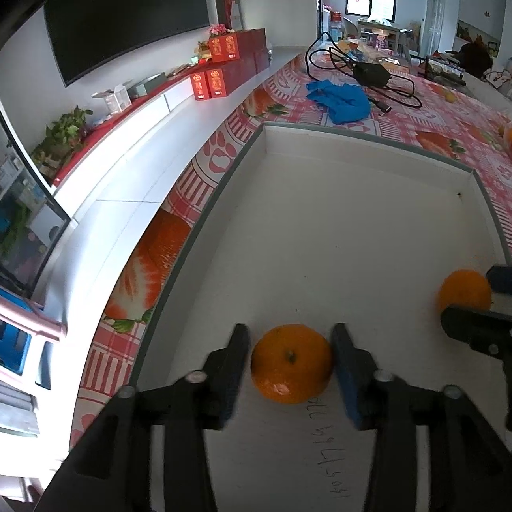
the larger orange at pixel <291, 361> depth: 9.2 centimetres.
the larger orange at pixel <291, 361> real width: 3.5 centimetres.
